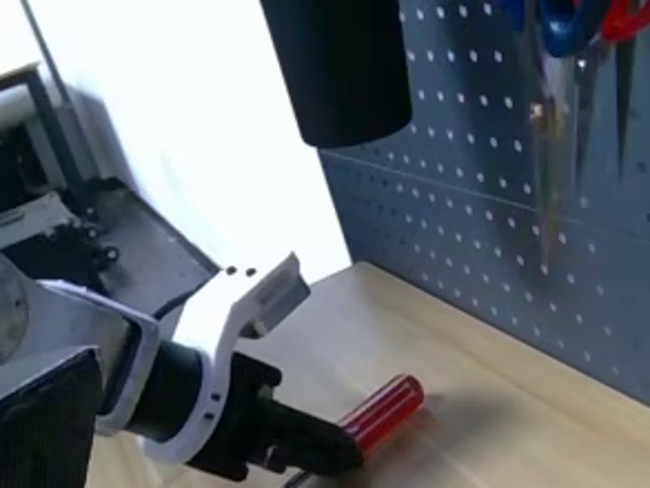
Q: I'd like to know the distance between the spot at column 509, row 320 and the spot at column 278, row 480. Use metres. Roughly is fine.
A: 0.19 m
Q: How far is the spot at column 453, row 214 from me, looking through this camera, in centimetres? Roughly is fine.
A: 60 cm
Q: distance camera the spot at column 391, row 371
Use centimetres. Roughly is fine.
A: 57 cm
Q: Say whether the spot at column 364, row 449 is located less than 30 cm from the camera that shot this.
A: Nope
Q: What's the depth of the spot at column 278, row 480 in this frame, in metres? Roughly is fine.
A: 0.49 m
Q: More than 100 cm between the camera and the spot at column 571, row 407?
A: Nope
